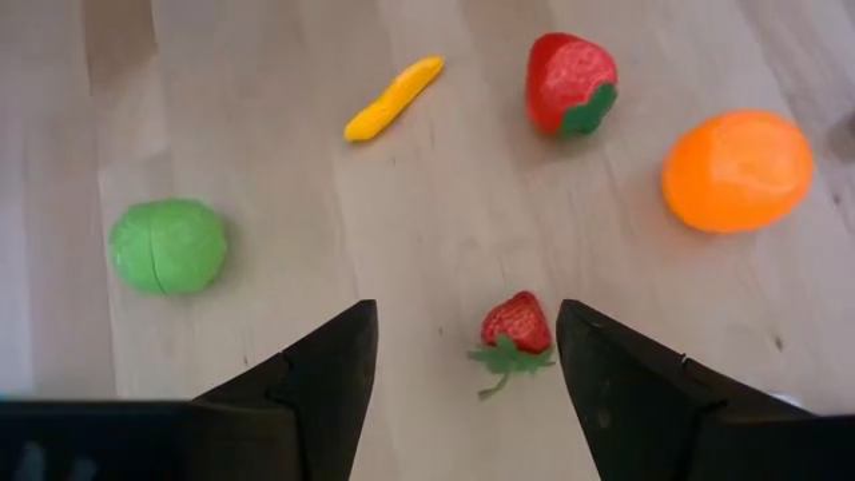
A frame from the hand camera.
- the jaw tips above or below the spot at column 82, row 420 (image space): Above.
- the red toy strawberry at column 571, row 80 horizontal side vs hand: Right.
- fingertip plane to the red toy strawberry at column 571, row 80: 104 millimetres.
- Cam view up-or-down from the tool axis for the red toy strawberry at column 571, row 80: Up.
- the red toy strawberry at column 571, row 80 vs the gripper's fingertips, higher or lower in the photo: Higher.
